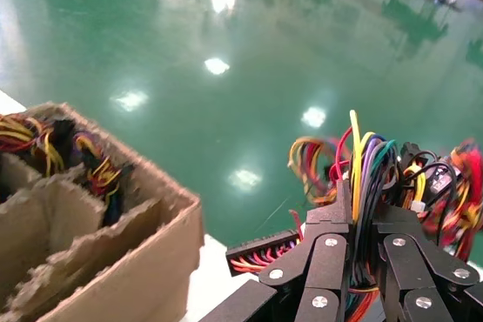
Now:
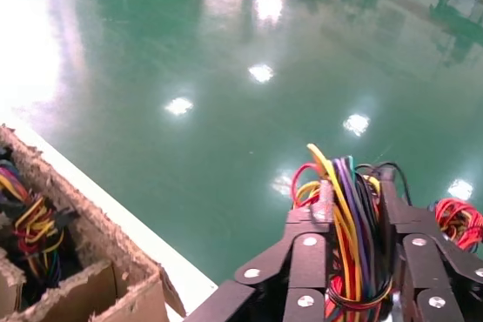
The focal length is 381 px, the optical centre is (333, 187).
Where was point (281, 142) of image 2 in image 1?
[247, 131]
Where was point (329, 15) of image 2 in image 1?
[285, 9]
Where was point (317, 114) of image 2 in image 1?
[279, 105]
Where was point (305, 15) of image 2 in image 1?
[262, 8]
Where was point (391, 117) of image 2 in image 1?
[348, 107]
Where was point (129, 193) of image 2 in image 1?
hidden
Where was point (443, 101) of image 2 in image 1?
[395, 93]
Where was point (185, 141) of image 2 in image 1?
[155, 130]
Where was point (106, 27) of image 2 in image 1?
[65, 18]
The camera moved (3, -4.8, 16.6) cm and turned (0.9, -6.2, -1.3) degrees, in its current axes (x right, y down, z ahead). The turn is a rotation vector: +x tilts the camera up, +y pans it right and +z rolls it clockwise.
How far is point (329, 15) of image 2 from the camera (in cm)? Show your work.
Same point in image 1: (285, 9)
Lens distortion: small
Corrected for the turn = (285, 9) rotated by (-0.9, 6.2, 1.3) degrees = (331, 17)
Parallax in x = 331 - 329 = 2 px, too small to triangulate
Depth ≈ 313.3 cm
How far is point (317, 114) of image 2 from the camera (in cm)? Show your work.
Same point in image 1: (279, 105)
Lens distortion: small
Corrected for the turn = (279, 105) rotated by (-0.9, 6.2, 1.3) degrees = (322, 111)
Parallax in x = 322 - 317 = 5 px, too small to triangulate
Depth ≈ 214.2 cm
